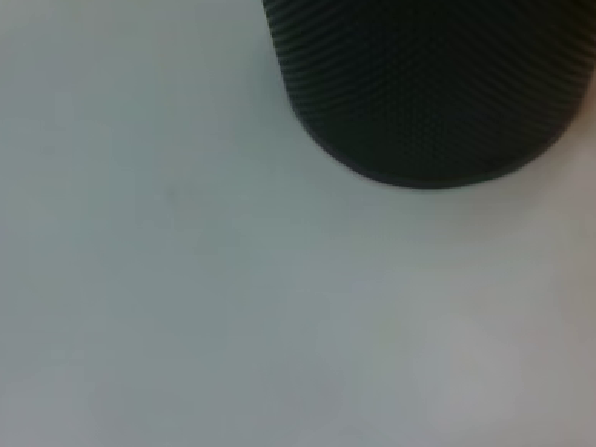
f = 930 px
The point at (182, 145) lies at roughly 24.1 cm from the camera.
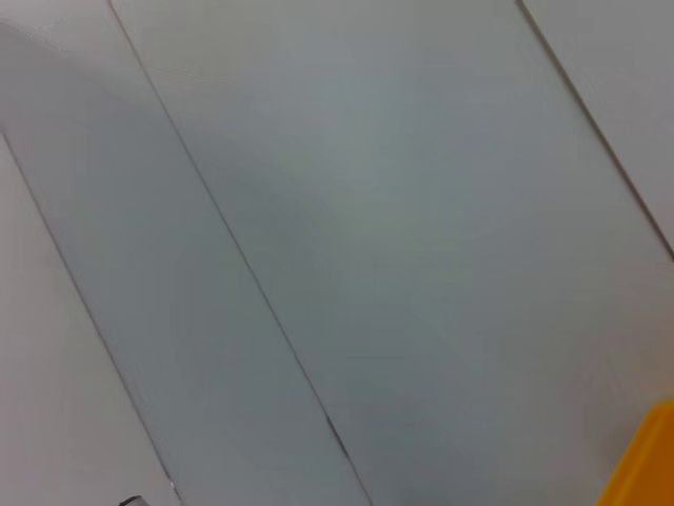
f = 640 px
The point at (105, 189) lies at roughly 85.8 cm from the camera.
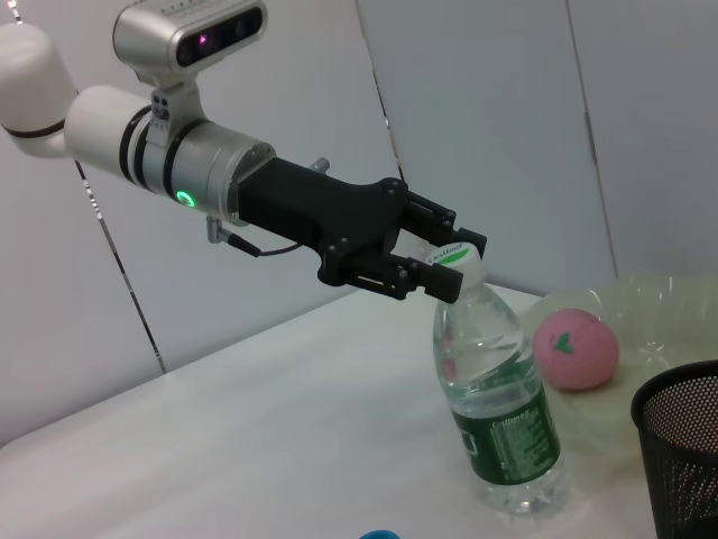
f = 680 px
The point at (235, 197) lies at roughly 40.2 cm from the camera.
